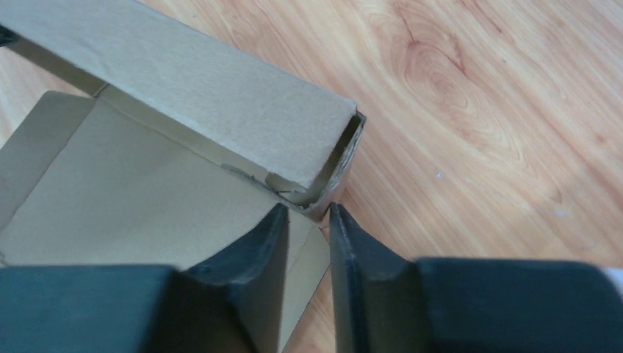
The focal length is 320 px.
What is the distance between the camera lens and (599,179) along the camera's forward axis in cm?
21.0

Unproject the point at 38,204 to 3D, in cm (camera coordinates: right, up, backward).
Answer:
(-19.6, -2.1, -22.6)

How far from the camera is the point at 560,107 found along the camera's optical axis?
22.0 centimetres

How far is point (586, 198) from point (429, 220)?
105 mm

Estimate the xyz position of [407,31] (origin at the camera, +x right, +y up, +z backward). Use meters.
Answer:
(0.075, 0.109, -0.238)

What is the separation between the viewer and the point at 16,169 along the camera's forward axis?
23.2cm

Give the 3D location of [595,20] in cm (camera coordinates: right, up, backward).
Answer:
(21.2, 11.4, -23.2)

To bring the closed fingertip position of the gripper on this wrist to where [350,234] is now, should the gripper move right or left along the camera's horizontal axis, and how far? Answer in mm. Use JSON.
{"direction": "right", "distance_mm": 20}

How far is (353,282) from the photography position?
0.269 feet

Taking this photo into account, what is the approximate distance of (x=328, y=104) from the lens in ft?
0.36

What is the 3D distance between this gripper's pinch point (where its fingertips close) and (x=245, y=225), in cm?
7.8

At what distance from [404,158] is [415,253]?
64 mm

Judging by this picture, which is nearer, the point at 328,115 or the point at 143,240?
the point at 328,115

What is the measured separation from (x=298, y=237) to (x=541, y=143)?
0.18m

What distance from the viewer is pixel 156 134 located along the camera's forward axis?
0.23 meters

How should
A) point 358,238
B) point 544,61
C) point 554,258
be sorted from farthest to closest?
point 544,61, point 554,258, point 358,238

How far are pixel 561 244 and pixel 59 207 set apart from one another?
1.136 feet

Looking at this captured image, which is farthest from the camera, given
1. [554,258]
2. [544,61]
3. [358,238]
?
[544,61]

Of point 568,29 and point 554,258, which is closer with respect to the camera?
point 554,258

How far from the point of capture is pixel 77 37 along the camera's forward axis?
10.6cm

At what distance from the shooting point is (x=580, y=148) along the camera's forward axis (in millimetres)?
214

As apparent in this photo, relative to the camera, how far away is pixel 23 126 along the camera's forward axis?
23.9cm

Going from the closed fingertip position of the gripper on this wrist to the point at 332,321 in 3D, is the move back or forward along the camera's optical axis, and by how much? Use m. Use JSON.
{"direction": "forward", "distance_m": 0.052}

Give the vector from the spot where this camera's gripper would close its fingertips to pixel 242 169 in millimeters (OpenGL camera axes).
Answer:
(-41, 22, -74)

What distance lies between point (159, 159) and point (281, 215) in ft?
0.47

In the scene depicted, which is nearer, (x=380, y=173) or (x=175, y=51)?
(x=175, y=51)

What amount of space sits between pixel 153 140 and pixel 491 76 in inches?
9.92
